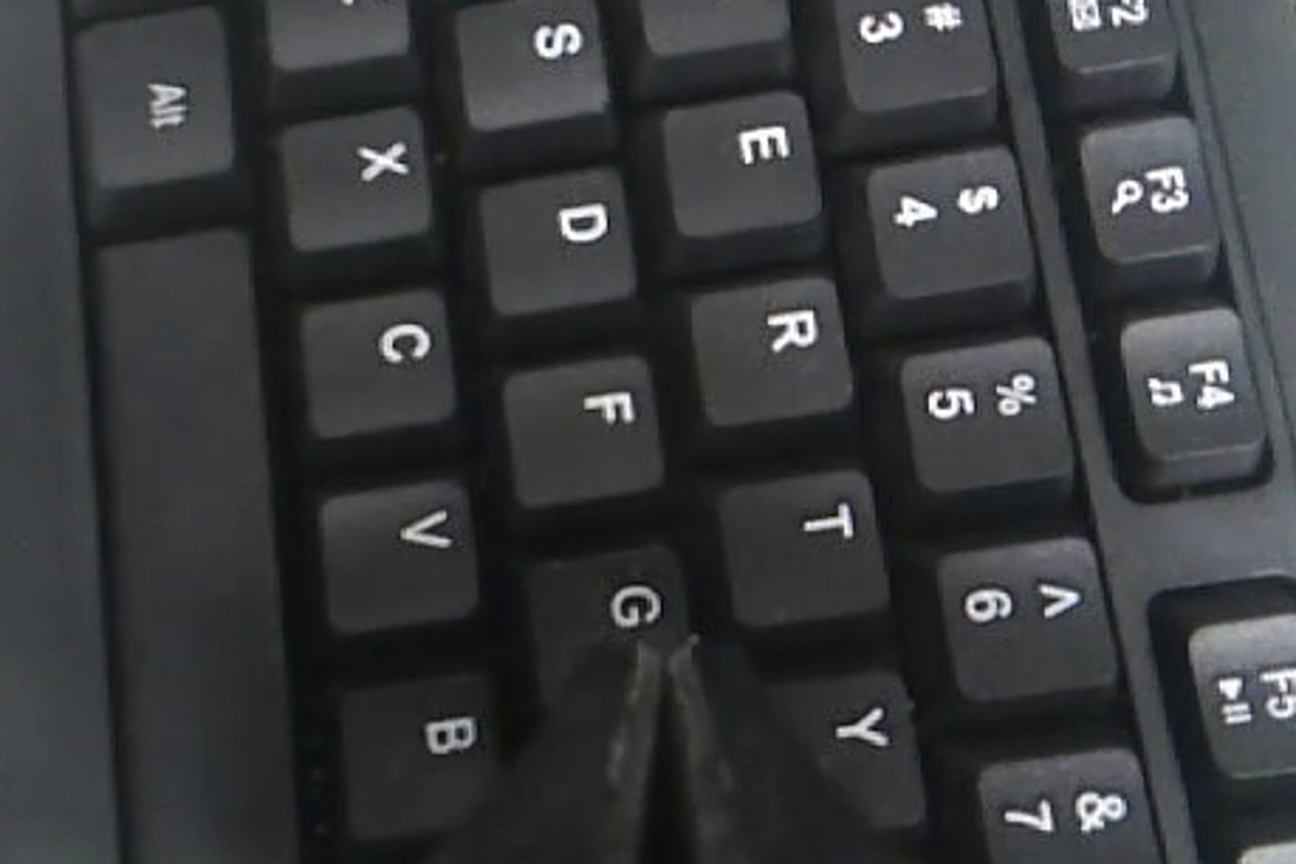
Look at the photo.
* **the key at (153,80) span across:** 1.6 centimeters
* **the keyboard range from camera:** 13.6 centimeters
